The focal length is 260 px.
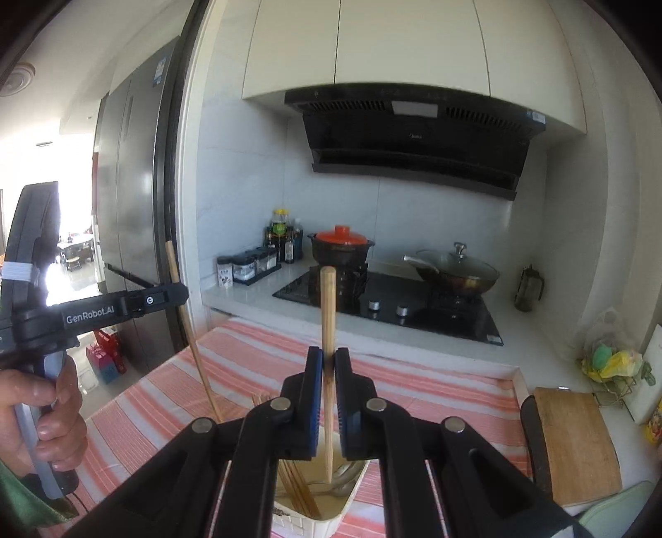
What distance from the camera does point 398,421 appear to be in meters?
0.07

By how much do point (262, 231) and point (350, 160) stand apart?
50.4cm

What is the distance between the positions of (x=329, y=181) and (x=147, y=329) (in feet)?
3.80

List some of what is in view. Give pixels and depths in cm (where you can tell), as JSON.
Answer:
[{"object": "fridge", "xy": [133, 207], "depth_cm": 80.0}, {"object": "cutting board", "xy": [575, 439]}]

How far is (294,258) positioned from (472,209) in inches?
33.44

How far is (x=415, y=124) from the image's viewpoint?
74.5 cm

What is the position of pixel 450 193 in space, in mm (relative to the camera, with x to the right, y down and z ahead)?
(533, -398, 948)

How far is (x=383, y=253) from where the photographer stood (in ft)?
3.77

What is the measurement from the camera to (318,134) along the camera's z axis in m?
0.90

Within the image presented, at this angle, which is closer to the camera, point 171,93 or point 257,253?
point 171,93

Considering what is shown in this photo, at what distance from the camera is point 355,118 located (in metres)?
0.80

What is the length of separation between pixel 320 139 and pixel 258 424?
106.8 centimetres

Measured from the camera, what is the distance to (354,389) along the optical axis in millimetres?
88

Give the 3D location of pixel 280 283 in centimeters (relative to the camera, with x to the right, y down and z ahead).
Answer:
(-17.4, -1.1, 94.6)

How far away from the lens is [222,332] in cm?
70.3

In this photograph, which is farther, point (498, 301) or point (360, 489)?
point (498, 301)

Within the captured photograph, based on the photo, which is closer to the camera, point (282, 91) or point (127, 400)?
point (127, 400)

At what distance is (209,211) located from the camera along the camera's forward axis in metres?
0.79
